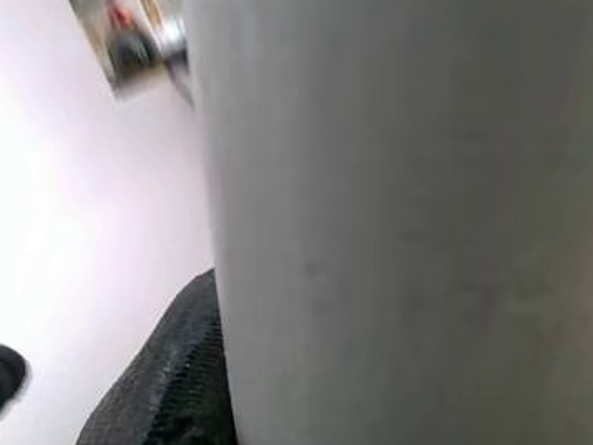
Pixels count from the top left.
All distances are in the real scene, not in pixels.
<question>How far does pixel <181, 429> sit from pixel <298, 58>?</question>
<answer>About 33 mm.</answer>
<question>What is the distance between the camera and pixel <336, 407>?</question>
<answer>About 54 mm.</answer>
<question>From where this photo was taken, how far away is pixel <406, 24>?</question>
<answer>About 49 mm.</answer>
<question>Taking depth into account, what's the distance between pixel <246, 425> and pixel <565, 424>?</question>
<answer>About 27 mm.</answer>
<question>Let me know the depth of pixel <181, 429>.</question>
<answer>About 60 mm.</answer>
